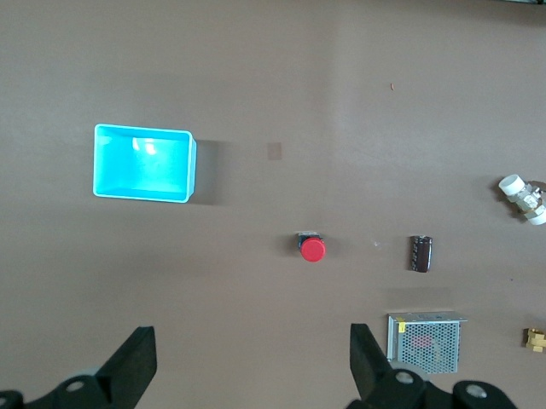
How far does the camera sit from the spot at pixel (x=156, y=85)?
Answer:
552 mm
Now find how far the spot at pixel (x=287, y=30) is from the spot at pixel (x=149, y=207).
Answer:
381 mm
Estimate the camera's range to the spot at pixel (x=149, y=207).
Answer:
573 mm
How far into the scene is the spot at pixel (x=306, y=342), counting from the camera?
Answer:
607 mm
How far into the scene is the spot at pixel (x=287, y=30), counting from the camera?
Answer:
548 mm
